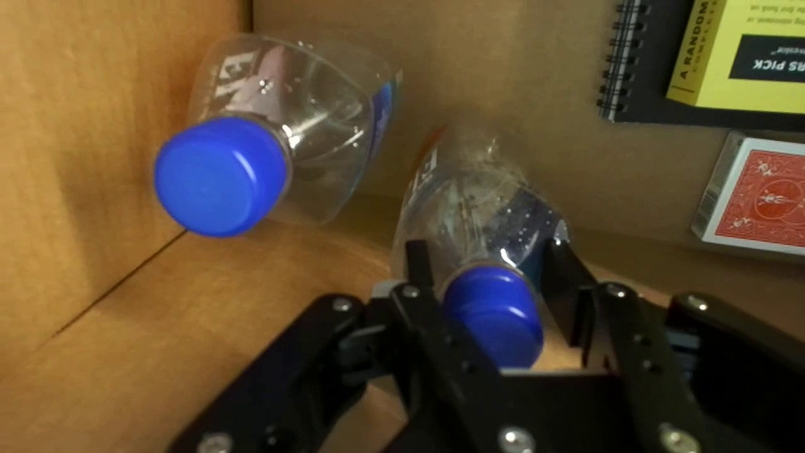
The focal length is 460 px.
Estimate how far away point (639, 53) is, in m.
0.25
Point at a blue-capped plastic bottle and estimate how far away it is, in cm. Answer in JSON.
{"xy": [269, 156], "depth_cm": 12.4}
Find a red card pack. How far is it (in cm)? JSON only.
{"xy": [750, 216], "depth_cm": 27.1}
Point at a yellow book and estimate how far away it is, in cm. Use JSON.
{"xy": [739, 70], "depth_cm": 21.9}
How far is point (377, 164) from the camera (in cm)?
29.8
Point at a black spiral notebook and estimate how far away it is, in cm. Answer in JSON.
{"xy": [652, 19], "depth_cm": 24.1}
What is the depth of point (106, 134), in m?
0.17
